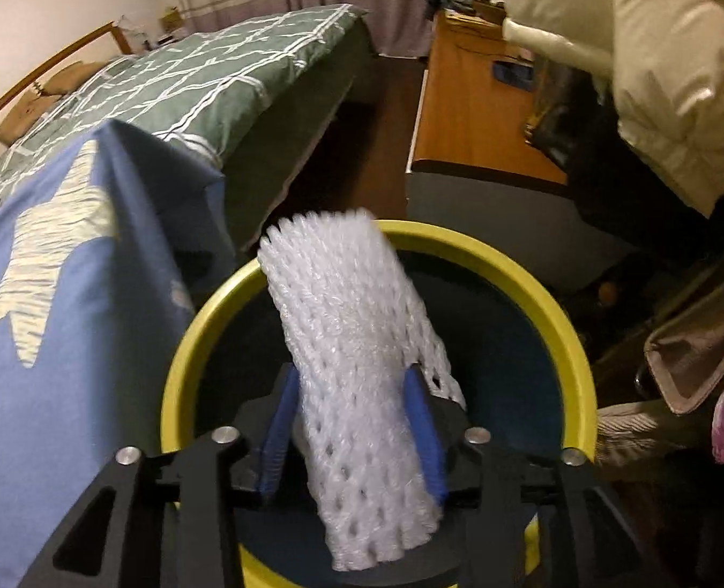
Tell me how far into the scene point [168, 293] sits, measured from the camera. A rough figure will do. Around 247 millimetres
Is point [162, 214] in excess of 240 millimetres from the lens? Yep
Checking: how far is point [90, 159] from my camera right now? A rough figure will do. Around 209 millimetres
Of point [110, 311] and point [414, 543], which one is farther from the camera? Point [110, 311]
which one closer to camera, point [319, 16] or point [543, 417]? Point [543, 417]
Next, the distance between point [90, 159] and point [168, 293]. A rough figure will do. Around 158 millimetres
